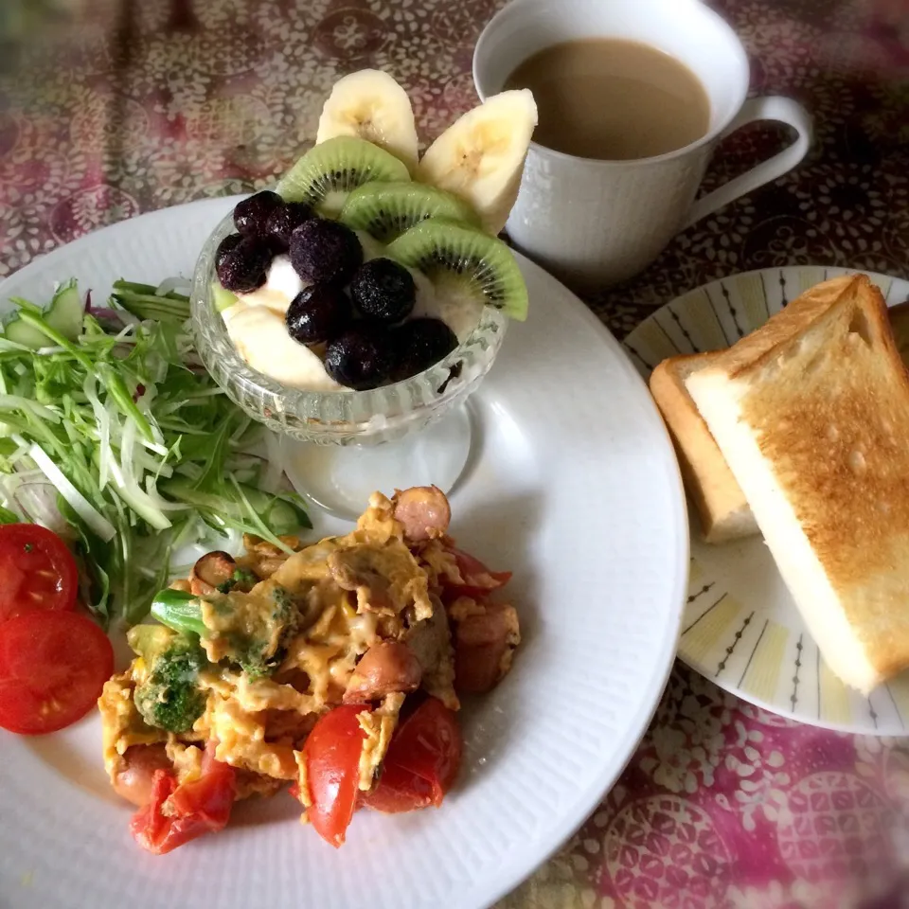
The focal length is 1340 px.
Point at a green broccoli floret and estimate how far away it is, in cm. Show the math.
Position in the image: (235, 624)
Endpoints: (151, 607), (292, 635)
Apparent size = √((292 − 151)² + (635 − 607)²) = 144 px
Real size ≈ 4.3 cm
Distance = focal length × real size / apparent size = 1340 × 4.3 / 144 = 40.0 cm
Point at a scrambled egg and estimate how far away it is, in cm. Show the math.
Position in the image: (309, 661)
Endpoints: (113, 777), (448, 559)
Apparent size = √((448 − 113)² + (777 − 559)²) = 400 px
Real size ≈ 12.1 cm
Distance = focal length × real size / apparent size = 1340 × 12.1 / 400 = 40.5 cm
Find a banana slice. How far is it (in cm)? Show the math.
Position in the image: (484, 156)
Endpoints: (461, 198), (520, 90)
Apparent size = √((520 − 461)² + (198 − 90)²) = 123 px
Real size ≈ 4.0 cm
Distance = focal length × real size / apparent size = 1340 × 4.0 / 123 = 43.6 cm
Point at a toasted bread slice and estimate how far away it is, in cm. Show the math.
Position in the image: (701, 454)
Endpoints: (665, 361), (733, 539)
Apparent size = √((733 − 665)² + (539 − 361)²) = 191 px
Real size ≈ 6.7 cm
Distance = focal length × real size / apparent size = 1340 × 6.7 / 191 = 47.0 cm
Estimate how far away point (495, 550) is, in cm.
46.2
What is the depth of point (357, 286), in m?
0.400
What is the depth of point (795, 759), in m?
0.438
